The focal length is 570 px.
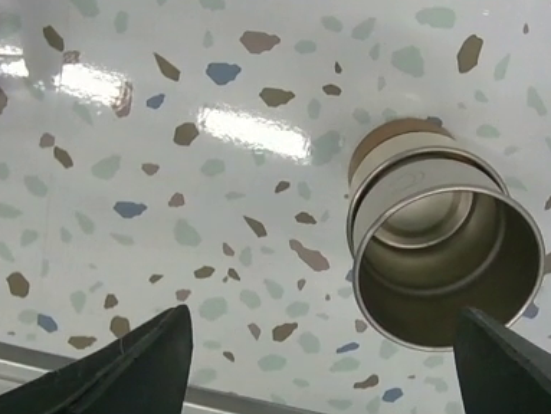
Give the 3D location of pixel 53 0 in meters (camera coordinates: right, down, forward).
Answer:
(-0.116, -0.108, 0.317)

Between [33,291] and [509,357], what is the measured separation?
1.154 feet

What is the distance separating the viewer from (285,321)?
382 mm

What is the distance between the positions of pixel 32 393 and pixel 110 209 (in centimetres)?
27.9

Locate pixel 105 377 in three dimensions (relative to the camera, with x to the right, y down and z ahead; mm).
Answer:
(-28, 28, 95)

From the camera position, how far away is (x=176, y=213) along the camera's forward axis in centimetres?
35.8

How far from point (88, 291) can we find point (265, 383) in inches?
5.40

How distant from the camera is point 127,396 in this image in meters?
0.101

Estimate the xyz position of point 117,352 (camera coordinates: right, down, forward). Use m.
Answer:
(-0.030, 0.028, 0.107)

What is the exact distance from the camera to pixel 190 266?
1.217 feet

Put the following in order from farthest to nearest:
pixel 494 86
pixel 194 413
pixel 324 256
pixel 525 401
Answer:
pixel 194 413 → pixel 324 256 → pixel 494 86 → pixel 525 401

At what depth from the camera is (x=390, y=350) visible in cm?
38.6

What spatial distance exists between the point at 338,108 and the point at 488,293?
13.7 centimetres

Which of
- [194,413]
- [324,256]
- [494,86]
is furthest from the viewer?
[194,413]

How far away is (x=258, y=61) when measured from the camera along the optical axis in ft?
1.051

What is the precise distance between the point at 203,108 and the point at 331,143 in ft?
0.249

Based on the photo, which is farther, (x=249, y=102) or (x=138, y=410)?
(x=249, y=102)

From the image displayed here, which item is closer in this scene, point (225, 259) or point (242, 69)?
point (242, 69)

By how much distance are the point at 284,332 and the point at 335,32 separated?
19.7 cm

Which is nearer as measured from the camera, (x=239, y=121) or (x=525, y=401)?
(x=525, y=401)

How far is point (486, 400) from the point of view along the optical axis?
0.362ft

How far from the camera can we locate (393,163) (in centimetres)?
25.1

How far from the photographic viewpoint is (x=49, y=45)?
0.326 m
